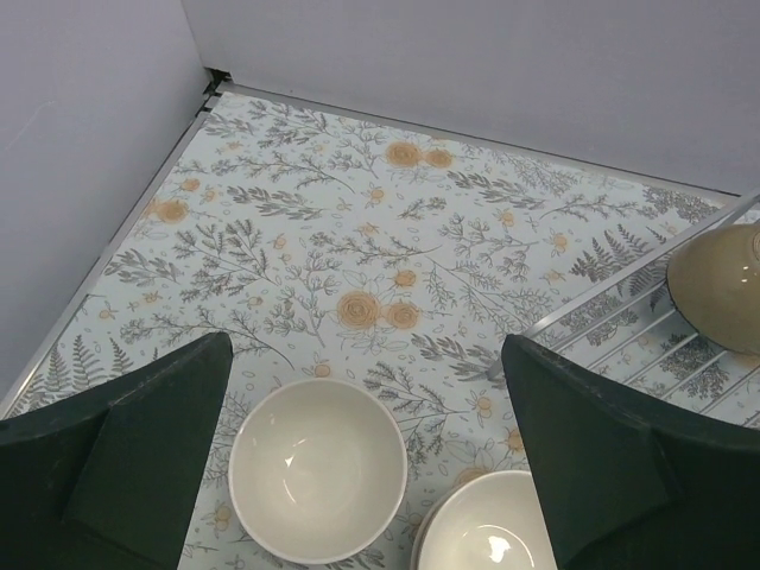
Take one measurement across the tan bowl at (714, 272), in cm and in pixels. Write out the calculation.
True size: about 8.7 cm
Edge pixels: (713, 230), (713, 340)
Size in pixels = 340 - 230 = 110 px
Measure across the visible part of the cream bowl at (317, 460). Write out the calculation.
True size: about 11.5 cm
Edge pixels: (229, 471), (406, 471)
Size in pixels = 406 - 229 = 177 px
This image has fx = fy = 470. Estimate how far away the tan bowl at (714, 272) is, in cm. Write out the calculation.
Distance from the camera = focal length * true size / size in pixels = 470 * 8.7 / 110 = 37.2 cm
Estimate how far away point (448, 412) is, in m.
0.384
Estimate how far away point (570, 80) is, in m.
0.479
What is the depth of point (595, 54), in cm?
45.0
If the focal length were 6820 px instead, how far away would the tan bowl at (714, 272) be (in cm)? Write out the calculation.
Distance from the camera = focal length * true size / size in pixels = 6820 * 8.7 / 110 = 539.4 cm
